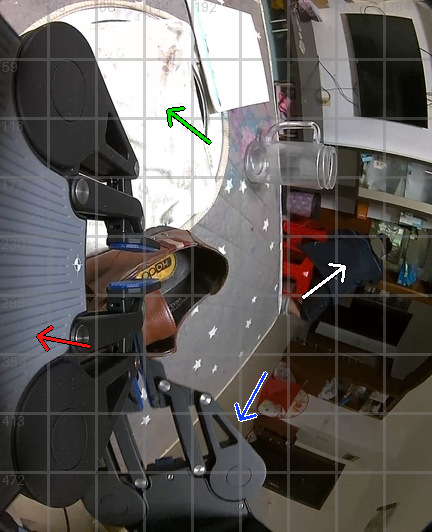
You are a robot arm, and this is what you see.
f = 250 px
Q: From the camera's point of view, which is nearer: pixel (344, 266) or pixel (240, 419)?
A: pixel (344, 266)
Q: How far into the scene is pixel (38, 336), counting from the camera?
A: about 4.1 centimeters
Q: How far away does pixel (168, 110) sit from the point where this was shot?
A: about 24.3 centimeters
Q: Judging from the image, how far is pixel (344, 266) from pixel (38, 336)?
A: about 190.8 centimeters
